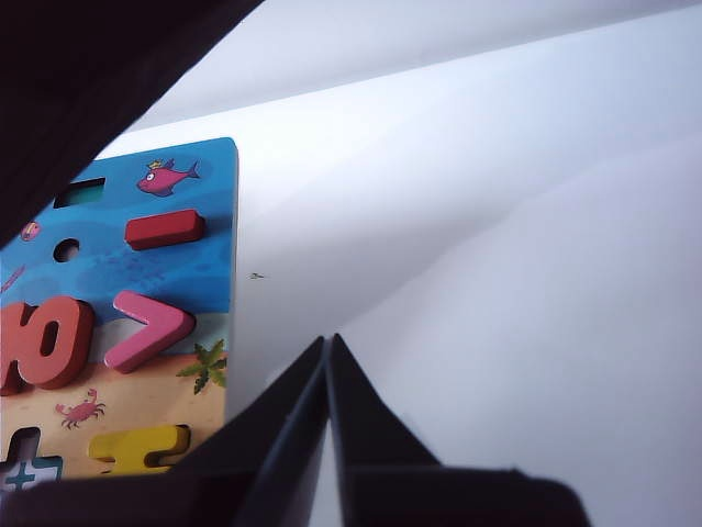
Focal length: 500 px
- Estimate how far from the lens pixel (329, 257) is.
- Estimated at 0.301m.
- Tell me the distance between the camera and pixel (631, 78).
- Depth: 0.364m.
- In terms of depth, which comes first from the camera: pixel (304, 144) or pixel (154, 250)?
- Pixel (154, 250) is the nearer one.
- At what distance from the camera does pixel (126, 464) appear?
- 0.175m.
- From the camera, how far is pixel (432, 80)?
- About 0.441m.
- what depth is pixel (661, 471) at
- About 0.176m.
- How far from pixel (329, 257) is pixel (154, 250)?
- Around 0.106m.
